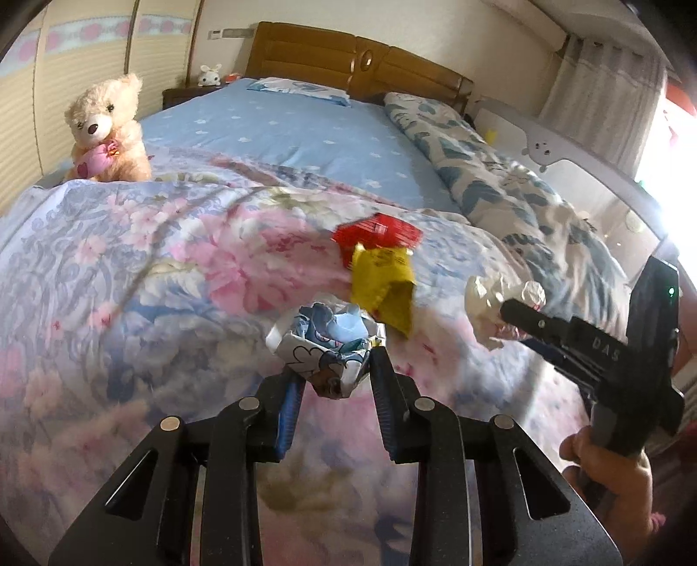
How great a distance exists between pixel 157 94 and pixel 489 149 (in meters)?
2.252

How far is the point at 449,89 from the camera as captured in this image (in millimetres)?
1587

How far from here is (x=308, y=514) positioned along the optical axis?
0.343 feet

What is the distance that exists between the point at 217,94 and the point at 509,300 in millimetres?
1570

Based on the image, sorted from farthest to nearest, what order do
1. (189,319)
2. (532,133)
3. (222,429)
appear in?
(532,133) → (189,319) → (222,429)

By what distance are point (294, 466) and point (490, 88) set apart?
2.644m

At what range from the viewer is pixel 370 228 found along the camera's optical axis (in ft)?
0.733

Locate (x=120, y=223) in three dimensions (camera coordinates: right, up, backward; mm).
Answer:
(-231, 67, -215)

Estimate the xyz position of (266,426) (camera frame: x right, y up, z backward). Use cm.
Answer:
(-2.1, -4.2, -7.0)

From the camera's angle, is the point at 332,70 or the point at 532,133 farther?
the point at 332,70

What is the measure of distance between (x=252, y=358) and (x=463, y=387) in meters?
0.158

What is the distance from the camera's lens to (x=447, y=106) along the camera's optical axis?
5.230 ft

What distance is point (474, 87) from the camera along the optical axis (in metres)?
1.549

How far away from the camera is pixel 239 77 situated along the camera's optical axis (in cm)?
154.1

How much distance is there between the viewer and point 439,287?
0.855 ft

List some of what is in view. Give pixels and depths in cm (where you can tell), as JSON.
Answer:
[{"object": "red wrapper", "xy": [376, 230], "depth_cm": 22.3}, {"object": "yellow wrapper", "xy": [386, 283], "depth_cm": 18.0}, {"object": "teddy bear", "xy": [106, 130]}, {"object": "folded blue-patterned blanket", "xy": [500, 173], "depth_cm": 84.0}, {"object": "floral quilt", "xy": [130, 261], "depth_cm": 18.8}, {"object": "crumpled blue-and-white wrapper", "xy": [327, 343]}]

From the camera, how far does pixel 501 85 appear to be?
58.62 inches

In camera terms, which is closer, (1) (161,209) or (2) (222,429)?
(2) (222,429)
